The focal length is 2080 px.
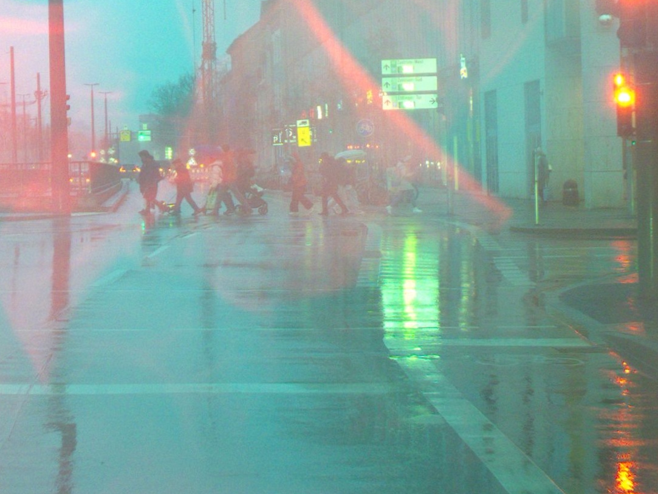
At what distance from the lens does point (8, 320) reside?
4915 cm

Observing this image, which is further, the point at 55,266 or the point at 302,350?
the point at 302,350

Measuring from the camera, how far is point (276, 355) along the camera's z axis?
66853 millimetres

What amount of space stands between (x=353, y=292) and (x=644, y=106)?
771 inches

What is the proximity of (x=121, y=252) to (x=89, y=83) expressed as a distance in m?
4.05

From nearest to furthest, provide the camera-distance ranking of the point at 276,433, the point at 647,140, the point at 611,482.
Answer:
the point at 611,482 → the point at 647,140 → the point at 276,433

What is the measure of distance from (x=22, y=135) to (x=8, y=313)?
13.8ft

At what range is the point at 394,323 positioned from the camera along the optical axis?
220 ft

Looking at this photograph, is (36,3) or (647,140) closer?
(36,3)

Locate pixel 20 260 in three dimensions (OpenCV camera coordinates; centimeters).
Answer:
(-733, 33, 4927)

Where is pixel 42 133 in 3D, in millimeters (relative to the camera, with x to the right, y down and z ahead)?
(-6837, -2678, 49348)

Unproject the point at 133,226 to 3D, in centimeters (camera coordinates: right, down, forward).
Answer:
(-466, -50, 4963)

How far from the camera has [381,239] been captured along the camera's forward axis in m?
71.7

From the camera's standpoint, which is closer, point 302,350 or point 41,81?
point 41,81

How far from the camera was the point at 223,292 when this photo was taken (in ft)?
219

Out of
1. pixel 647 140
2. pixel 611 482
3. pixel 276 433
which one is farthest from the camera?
pixel 276 433

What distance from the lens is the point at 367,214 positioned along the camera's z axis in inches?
2633

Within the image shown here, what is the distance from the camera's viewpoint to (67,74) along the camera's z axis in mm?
49269

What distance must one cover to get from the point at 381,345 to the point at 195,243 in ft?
44.8

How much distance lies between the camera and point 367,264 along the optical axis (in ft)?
220

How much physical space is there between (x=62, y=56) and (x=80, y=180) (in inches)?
261

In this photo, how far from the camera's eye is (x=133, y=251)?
162 ft

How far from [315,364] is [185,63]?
10443 mm
